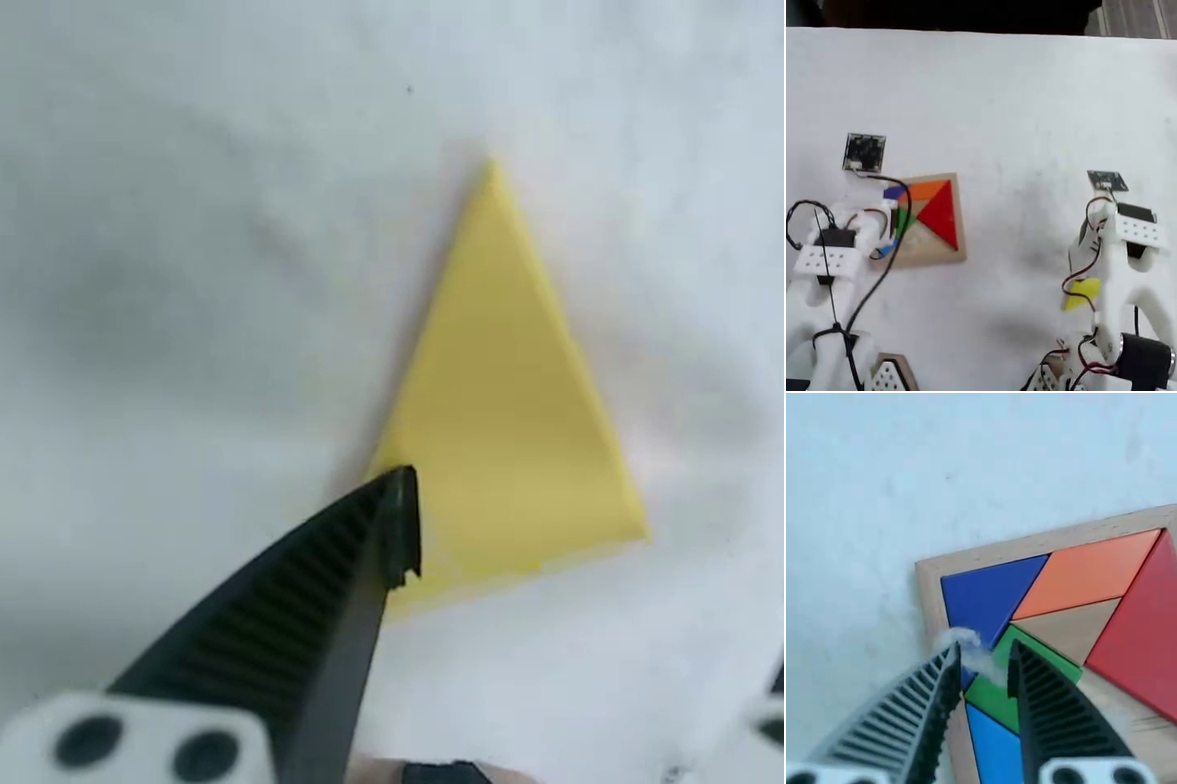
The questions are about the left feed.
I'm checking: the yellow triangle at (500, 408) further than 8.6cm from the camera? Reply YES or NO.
YES

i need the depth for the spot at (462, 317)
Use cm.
12cm

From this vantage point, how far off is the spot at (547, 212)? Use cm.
11cm

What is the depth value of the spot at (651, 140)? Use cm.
10cm

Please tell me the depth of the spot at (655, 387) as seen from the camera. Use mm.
124mm

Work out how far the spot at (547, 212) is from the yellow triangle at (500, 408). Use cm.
3cm

